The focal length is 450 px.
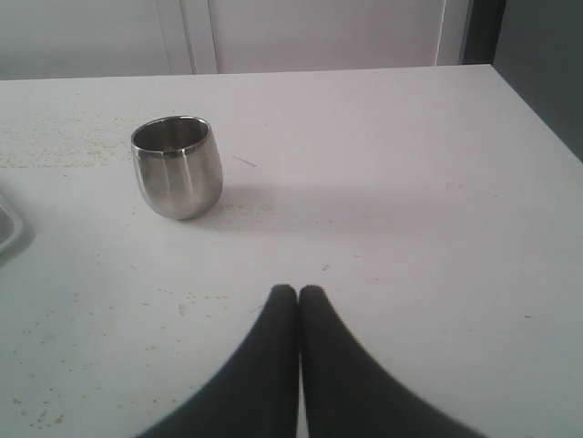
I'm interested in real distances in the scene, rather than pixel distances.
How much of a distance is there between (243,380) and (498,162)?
0.447 meters

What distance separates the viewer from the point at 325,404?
6.9cm

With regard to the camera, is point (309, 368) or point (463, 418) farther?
point (463, 418)

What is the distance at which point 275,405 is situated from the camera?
6.7 cm

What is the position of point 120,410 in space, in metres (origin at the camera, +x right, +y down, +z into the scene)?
(-0.100, 0.123, 0.266)

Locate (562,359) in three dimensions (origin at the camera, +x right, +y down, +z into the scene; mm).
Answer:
(168, 99, 280)

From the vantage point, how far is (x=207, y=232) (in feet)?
1.285

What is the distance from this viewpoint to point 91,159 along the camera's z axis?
50.1cm

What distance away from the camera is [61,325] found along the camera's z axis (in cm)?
31.8

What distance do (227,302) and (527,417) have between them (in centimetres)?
19.9

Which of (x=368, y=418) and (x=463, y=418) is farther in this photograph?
(x=463, y=418)

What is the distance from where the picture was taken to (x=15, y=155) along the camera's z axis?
51.5 centimetres

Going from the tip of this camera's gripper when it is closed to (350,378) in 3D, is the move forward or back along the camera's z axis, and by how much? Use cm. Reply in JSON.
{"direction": "back", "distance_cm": 4.6}

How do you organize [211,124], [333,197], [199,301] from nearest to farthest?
1. [199,301]
2. [333,197]
3. [211,124]

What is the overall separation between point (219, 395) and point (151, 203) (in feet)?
1.110

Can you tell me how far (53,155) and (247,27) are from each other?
1.617 feet

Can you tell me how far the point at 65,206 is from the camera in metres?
0.431

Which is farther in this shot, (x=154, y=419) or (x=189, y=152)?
(x=189, y=152)

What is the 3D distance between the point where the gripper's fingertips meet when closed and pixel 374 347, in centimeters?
19.0

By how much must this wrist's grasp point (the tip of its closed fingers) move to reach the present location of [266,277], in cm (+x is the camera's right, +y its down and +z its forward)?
(-2.0, 2.6, 22.5)

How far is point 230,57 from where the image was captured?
90.3cm

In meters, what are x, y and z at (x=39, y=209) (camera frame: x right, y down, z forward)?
(-0.238, 0.009, 0.430)

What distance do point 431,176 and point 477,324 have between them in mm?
177

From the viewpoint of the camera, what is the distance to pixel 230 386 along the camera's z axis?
0.239 feet

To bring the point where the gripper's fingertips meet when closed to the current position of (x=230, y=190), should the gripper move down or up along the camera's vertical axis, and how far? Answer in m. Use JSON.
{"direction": "up", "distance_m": 0.044}

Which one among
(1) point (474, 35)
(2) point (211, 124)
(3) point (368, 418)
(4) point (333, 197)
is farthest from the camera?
(1) point (474, 35)

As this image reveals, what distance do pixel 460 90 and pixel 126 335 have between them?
50.8 centimetres
